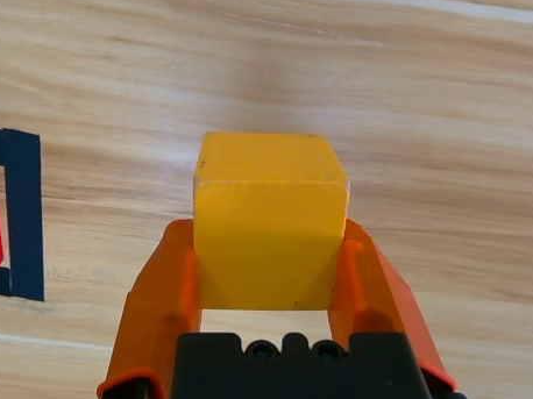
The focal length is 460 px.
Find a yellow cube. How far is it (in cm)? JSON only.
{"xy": [270, 190], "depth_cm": 11.7}
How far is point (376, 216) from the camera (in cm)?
25.3
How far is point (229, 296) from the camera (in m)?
0.132
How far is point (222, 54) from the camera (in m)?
0.224
